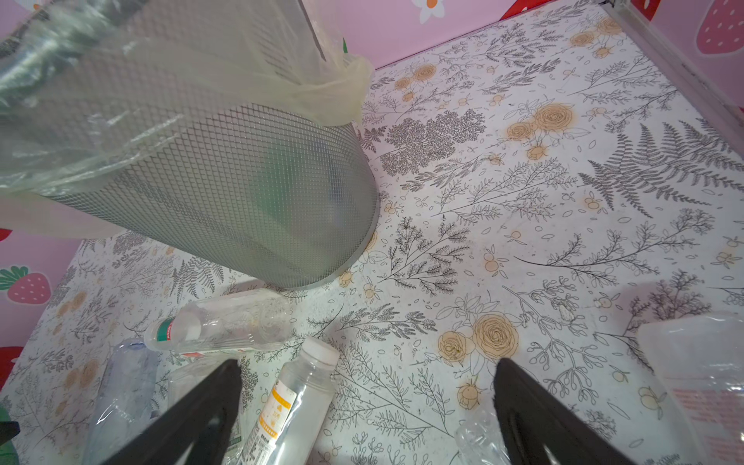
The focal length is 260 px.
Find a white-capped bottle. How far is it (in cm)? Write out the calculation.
Position in the image: (285, 431)
Edge pixels: (268, 396), (322, 422)
Size in the image = sqrt((322 - 268)^2 + (422 - 396)^2) = 60 px
Real size: about 5.6 cm
Distance = focal length * real size / size in the image = 260 * 5.6 / 60 = 24.3 cm
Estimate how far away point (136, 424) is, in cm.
35.9
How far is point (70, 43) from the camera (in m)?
0.10
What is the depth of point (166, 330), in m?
0.34
